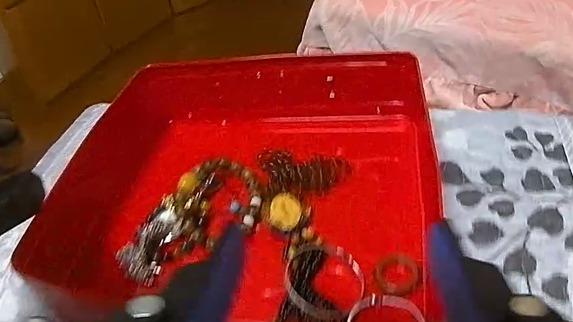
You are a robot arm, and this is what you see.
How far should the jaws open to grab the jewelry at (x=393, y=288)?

2.8 cm.

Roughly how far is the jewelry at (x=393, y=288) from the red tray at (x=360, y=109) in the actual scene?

16.8 cm.

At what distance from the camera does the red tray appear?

35.4 cm.

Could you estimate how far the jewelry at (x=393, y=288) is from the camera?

23.1 cm.

